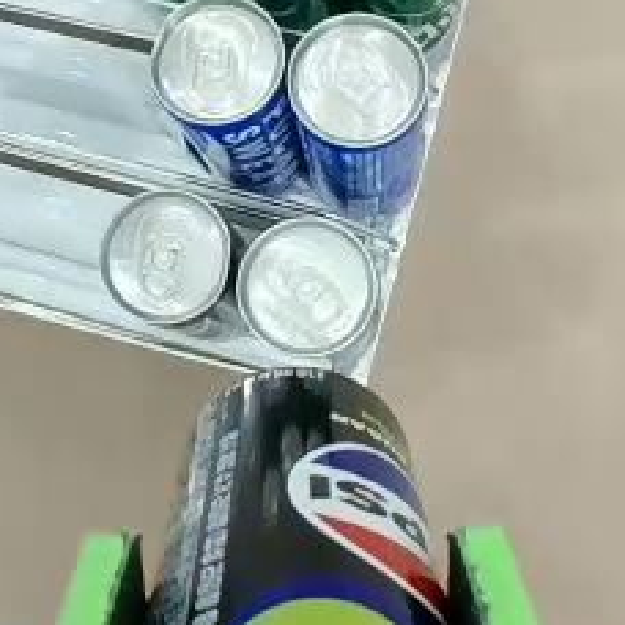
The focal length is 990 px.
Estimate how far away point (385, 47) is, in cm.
35.5
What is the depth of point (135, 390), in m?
0.49
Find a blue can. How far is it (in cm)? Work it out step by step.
Position in the image: (220, 45)
Edge pixels: (164, 107), (283, 87)
Size in the image = √((283 - 164)² + (107 - 87)²) = 121 px
True size ≈ 4.5 cm
Distance = focal length × true size / size in the image = 990 × 4.5 / 121 = 36.8 cm
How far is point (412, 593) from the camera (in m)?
0.13
